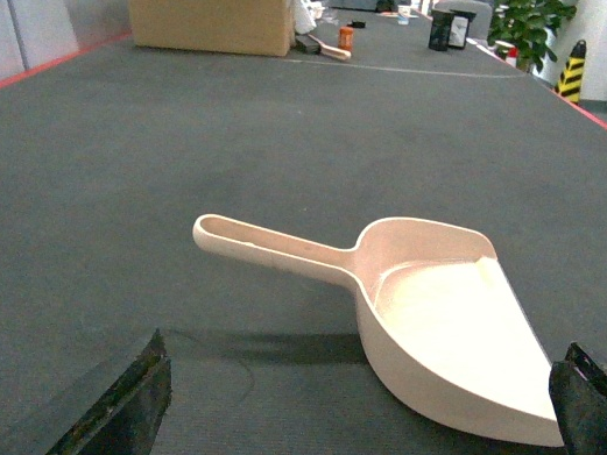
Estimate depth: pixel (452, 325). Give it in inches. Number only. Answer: 15.5
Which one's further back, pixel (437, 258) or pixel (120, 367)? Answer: pixel (437, 258)
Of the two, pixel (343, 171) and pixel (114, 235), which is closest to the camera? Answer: pixel (114, 235)
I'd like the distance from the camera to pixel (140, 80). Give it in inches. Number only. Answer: 48.5
